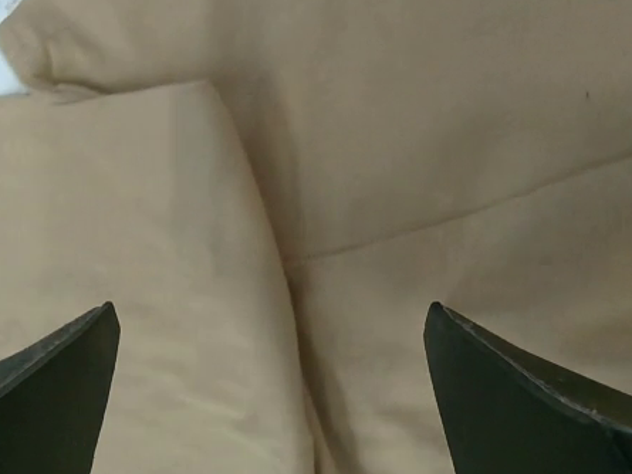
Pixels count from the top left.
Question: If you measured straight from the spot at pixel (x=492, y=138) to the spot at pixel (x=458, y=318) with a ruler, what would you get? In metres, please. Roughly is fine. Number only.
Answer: 0.05

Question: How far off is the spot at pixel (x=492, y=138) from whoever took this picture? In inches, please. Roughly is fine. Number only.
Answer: 6

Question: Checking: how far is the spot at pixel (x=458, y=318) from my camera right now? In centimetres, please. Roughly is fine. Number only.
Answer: 13

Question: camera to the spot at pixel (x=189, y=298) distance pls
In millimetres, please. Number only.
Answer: 207

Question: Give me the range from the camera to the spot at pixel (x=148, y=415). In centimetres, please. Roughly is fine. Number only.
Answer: 23

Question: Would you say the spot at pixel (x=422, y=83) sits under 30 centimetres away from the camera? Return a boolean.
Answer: true

